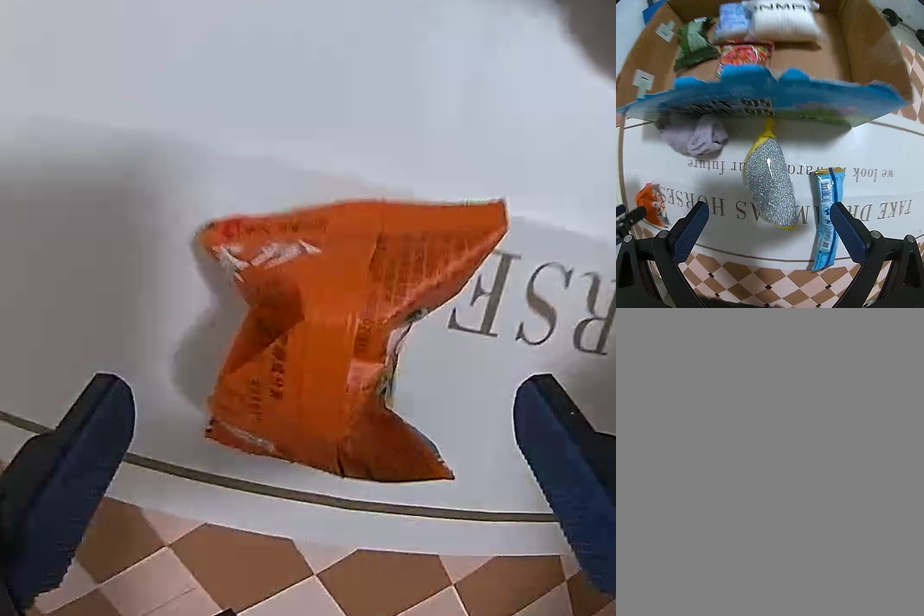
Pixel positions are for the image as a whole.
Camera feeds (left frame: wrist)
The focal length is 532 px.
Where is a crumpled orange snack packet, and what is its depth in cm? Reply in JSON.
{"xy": [332, 336], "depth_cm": 11.8}
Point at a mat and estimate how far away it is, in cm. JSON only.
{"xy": [233, 7], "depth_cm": 13.5}
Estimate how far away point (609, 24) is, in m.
0.14
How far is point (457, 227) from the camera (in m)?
0.13
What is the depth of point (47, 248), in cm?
14.5
